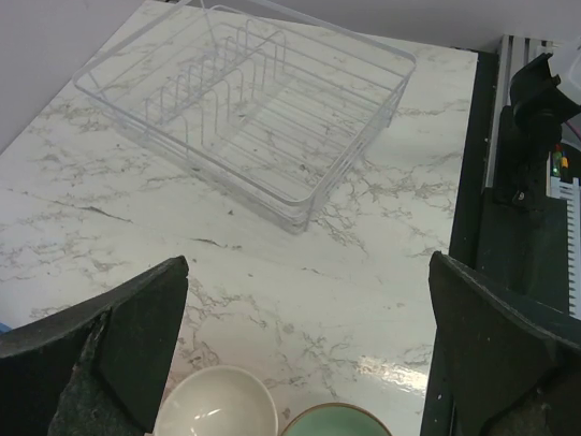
1. Estimate depth: the spot at pixel (510, 373).
3.4 inches.
2. Estimate depth: the spot at pixel (397, 256).
21.4 inches.
3. The spot at pixel (390, 81) — depth?
28.6 inches.
